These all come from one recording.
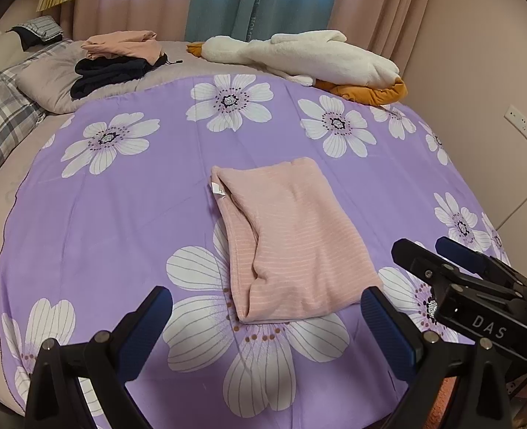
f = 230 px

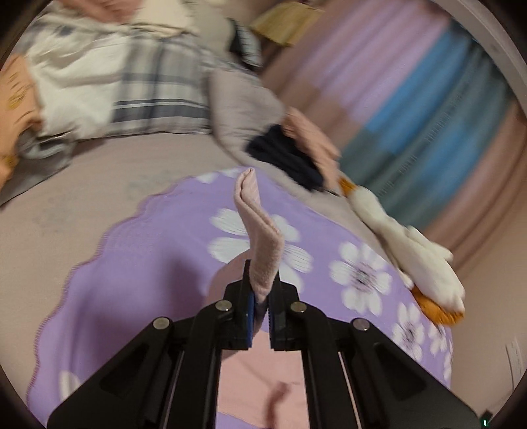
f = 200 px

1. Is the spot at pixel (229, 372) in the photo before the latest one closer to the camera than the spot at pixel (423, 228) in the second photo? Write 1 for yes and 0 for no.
1
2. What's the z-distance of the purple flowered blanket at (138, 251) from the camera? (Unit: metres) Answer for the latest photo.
0.253 m
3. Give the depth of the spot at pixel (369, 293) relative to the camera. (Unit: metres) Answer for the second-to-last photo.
0.099 m
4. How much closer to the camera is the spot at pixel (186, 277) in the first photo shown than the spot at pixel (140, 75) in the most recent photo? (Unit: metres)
0.068 m
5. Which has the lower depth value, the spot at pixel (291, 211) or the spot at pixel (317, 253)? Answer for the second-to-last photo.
the spot at pixel (317, 253)
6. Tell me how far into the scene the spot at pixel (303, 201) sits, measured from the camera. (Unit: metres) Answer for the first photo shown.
0.330 m
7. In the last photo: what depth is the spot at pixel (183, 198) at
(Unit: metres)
0.385 m
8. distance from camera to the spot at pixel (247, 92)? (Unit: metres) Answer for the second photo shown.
0.654 m
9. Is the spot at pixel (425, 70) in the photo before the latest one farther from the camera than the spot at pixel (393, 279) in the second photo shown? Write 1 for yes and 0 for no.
1
